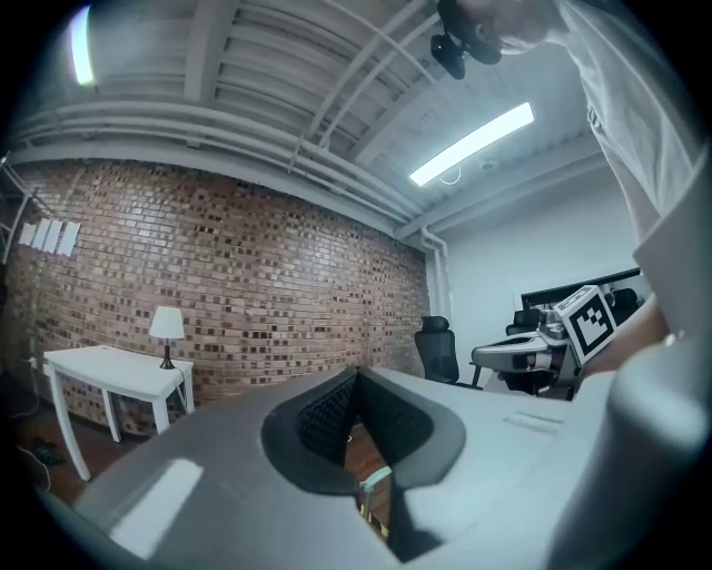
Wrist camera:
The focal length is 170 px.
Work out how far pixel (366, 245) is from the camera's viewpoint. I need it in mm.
2123mm
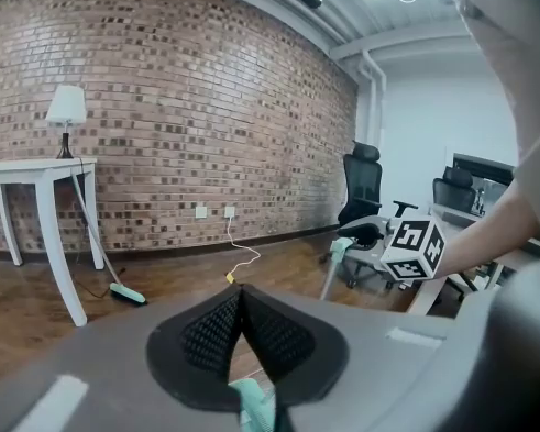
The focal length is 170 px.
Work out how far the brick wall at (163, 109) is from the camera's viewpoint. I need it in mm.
833mm
